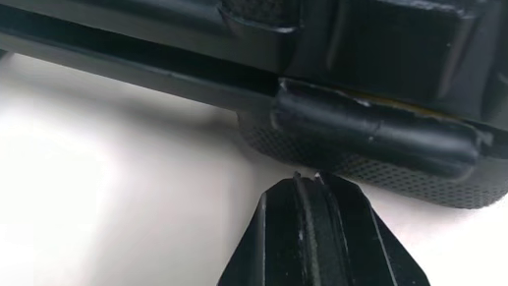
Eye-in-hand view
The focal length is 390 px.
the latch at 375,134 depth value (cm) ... 6.6
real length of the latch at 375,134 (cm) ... 3.6
